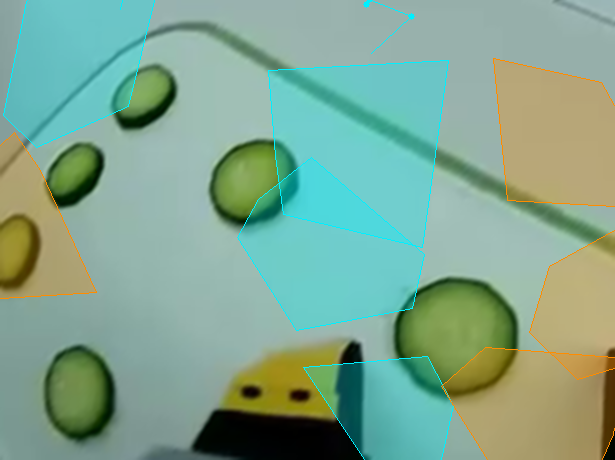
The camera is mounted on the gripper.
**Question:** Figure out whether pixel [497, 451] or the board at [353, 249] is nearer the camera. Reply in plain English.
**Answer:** Between pixel [497, 451] and the board at [353, 249], the nearer to the camera turns out to be pixel [497, 451].

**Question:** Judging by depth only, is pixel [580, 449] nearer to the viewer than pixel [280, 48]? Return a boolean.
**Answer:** True

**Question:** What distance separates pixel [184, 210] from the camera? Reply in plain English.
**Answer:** The depth of pixel [184, 210] is 18 cm.

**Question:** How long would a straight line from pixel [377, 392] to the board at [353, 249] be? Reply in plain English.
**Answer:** Measured point to point, pixel [377, 392] and the board at [353, 249] are 4 cm apart.

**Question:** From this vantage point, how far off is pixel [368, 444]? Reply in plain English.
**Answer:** The camera sees pixel [368, 444] at a depth of 13 cm.

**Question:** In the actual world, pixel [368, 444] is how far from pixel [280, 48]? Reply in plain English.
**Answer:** Taking depth into account, pixel [368, 444] and pixel [280, 48] are 16 cm apart.

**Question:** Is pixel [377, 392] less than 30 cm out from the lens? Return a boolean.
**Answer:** True

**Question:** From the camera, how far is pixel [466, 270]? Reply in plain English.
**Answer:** Looking through the camera, pixel [466, 270] is about 14 cm away.

